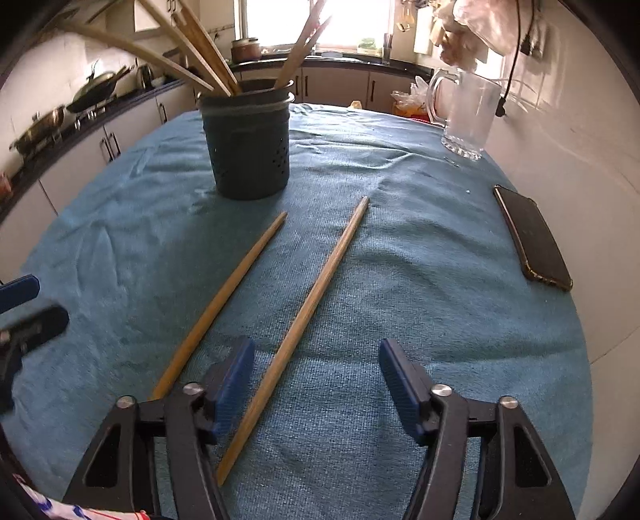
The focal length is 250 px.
Query: What's the 3D distance the spot at [246, 478] to the spot at [449, 281]?
Result: Roughly 17.9cm
Query: hey which is further back, the spot at [127, 290] or the spot at [246, 478]
Result: The spot at [127, 290]
Query: In three-dimensional space, how far apart are the spot at [428, 317] and the spot at [380, 428]?
Result: Roughly 7.5cm
Query: how much further is the spot at [452, 135] than the spot at [380, 428] from the cam
Result: Roughly 21.4cm
Query: At what distance from the camera does the spot at [449, 281] appear?
Result: Roughly 16.1cm
Query: Estimate how far from the lens the spot at [283, 266] is.
Result: Roughly 16.5cm
Query: Can you tell how far the spot at [428, 317] is from the camera?
Result: Roughly 14.4cm
